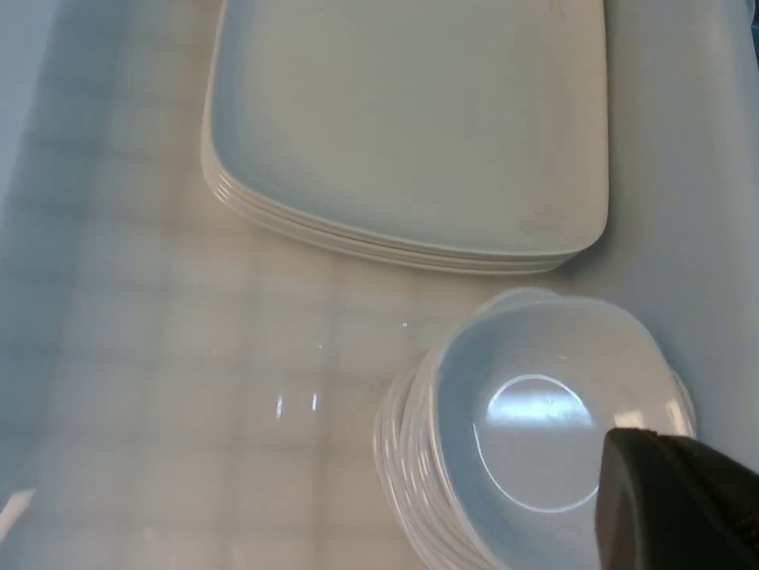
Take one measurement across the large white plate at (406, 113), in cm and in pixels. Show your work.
Actual size ≈ 23.9 cm
Edges: (204, 128), (606, 128)
Size in pixels = 606 − 204 = 402 px
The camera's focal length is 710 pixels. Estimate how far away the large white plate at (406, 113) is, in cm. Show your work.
Depth = focal length × actual size ÷ size in pixels = 710 × 23.9 ÷ 402 = 42.2 cm
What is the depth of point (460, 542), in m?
0.30
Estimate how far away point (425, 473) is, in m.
0.30
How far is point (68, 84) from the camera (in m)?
0.42
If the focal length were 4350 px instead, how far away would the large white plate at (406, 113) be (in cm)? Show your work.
Depth = focal length × actual size ÷ size in pixels = 4350 × 23.9 ÷ 402 = 258.6 cm
